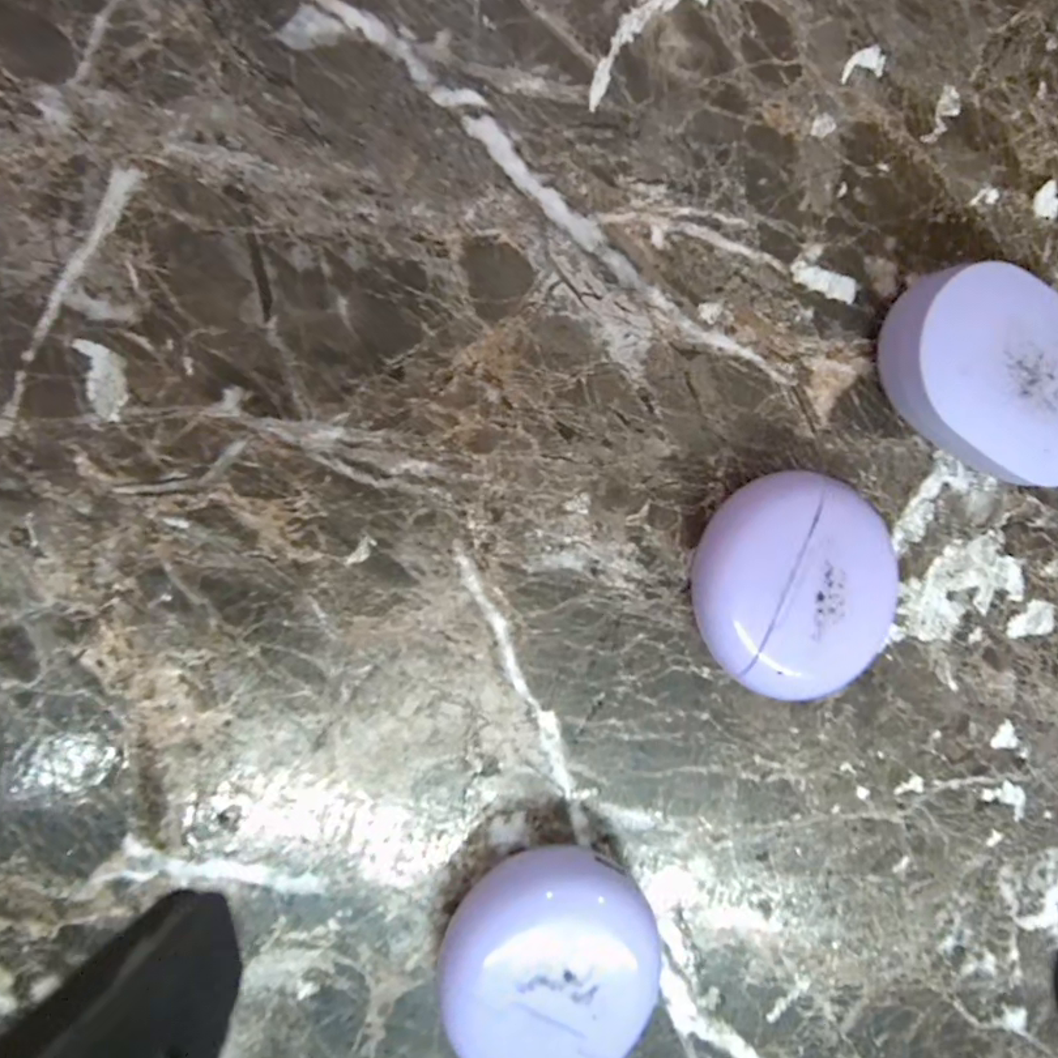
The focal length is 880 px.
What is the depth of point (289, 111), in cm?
18.3
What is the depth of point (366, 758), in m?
0.19
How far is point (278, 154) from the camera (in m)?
0.18
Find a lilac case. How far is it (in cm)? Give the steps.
Position in the image: (798, 566)
Opposite edges: (692, 585), (897, 585)
Apparent span = 897 − 692 = 205 px
Actual span ≈ 4.8 cm
Distance from the camera = focal length × actual span / apparent span = 880 × 4.8 / 205 = 20.6 cm
